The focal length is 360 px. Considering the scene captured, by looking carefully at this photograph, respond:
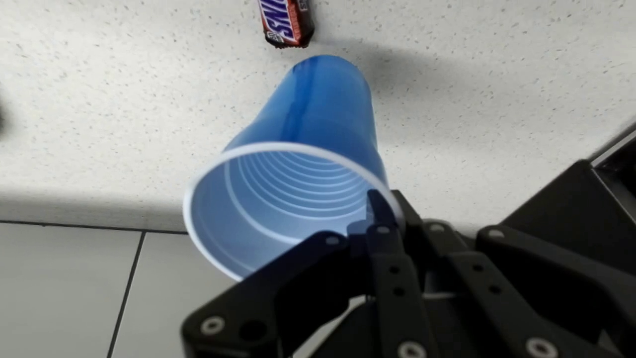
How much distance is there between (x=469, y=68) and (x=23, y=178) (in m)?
0.467

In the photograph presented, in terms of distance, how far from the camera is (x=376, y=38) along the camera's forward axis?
11.02 inches

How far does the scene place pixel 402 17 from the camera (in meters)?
0.267

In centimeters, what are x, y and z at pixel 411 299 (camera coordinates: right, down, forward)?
(2.1, 2.9, 8.3)

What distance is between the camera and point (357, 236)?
126mm

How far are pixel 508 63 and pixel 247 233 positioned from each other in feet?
0.845

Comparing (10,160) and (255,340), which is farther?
(10,160)

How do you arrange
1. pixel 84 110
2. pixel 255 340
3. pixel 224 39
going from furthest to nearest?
pixel 84 110, pixel 224 39, pixel 255 340

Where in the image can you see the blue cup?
[323, 109]

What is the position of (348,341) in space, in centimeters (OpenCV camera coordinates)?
(0.6, 3.8, 8.2)

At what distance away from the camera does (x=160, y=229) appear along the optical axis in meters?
0.491

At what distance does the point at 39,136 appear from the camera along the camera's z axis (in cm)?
34.6

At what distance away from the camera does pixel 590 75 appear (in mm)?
317

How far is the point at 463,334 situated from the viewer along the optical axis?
8.3 centimetres

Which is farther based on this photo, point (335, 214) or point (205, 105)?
point (205, 105)

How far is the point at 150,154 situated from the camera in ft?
1.225

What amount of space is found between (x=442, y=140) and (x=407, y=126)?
4.7cm

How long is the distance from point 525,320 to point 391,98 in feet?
0.891
